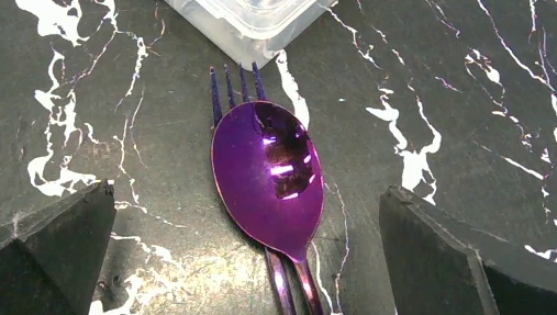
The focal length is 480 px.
sensor-to-spoon distance = 162 millimeters
depth at point <10, 242> = 95 millimeters
point <523, 228> distance from lens = 192 millimeters
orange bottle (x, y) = Not in this picture
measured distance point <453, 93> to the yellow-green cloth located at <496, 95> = Yellow-green cloth not found
fork pixel = <218, 103>
